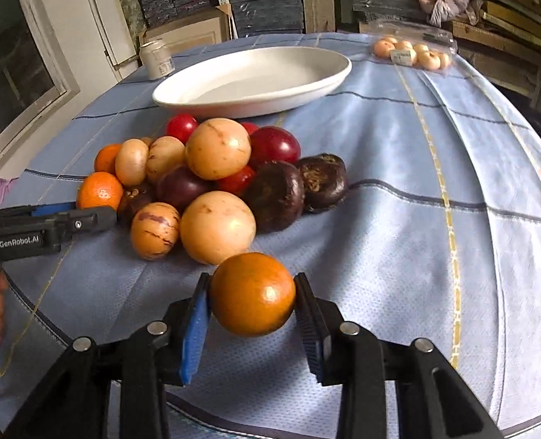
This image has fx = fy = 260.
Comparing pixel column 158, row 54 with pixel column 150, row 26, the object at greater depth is pixel column 150, row 26.
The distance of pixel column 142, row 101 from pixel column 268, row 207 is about 0.38 m.
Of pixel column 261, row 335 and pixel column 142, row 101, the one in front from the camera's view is pixel column 261, row 335.
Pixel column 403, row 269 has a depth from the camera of 0.14 m.
